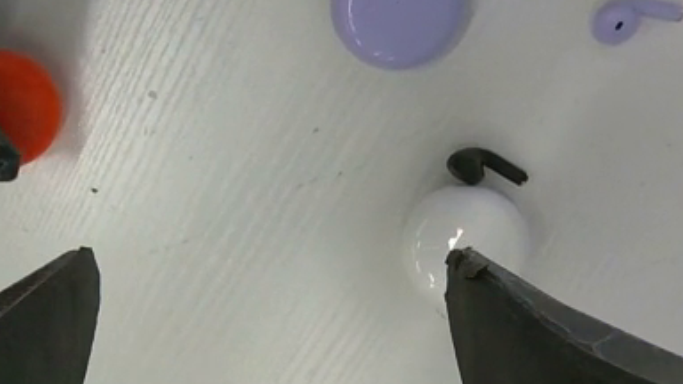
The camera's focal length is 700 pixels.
If the hand sits mid-frame, which side of it, right or left, has more room to spare because of the black earbud at 466,164?
left
Sorting by position in the frame with the highest in the image listed first, which of the black earbud at 466,164 or the lavender earbud at 618,22 comes first?
the lavender earbud
Is it false or true that the lavender earbud at 618,22 lies on the side of the black earbud at 466,164 opposite the right?
false
If you push the lavender earbud at 618,22 sideways from its right side, as seen from the camera, does it move away from the gripper or toward the gripper?
toward the gripper
